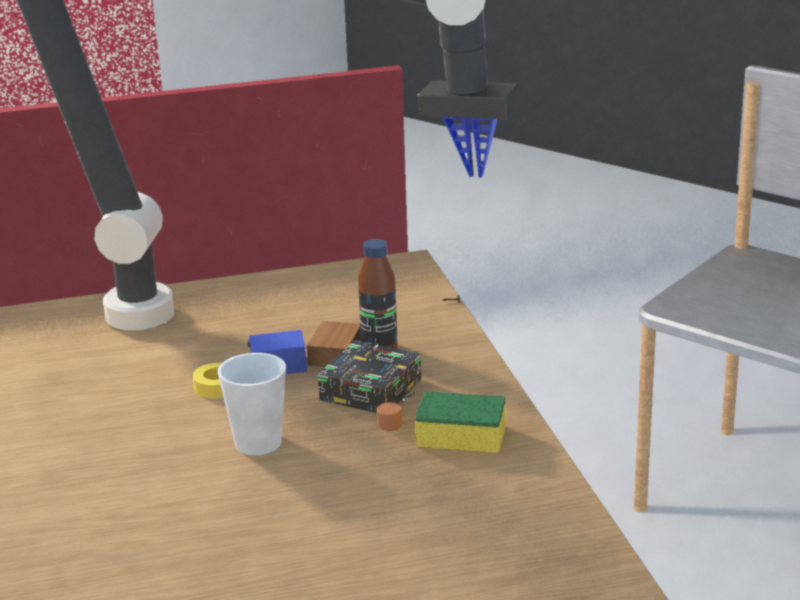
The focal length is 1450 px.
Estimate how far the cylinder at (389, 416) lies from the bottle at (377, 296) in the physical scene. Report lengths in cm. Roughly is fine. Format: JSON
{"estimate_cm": 19}
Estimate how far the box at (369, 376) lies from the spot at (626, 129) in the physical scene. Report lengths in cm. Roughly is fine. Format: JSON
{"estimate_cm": 316}
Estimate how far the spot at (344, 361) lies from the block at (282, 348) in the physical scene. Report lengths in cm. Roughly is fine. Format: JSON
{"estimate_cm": 9}
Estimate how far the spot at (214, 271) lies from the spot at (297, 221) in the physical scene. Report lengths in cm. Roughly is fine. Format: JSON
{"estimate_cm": 15}
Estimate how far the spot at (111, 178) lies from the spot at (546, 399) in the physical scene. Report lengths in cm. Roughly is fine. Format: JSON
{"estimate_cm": 176}
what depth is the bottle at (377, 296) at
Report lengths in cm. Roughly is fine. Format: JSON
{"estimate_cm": 182}
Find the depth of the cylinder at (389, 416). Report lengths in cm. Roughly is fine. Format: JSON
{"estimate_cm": 168}
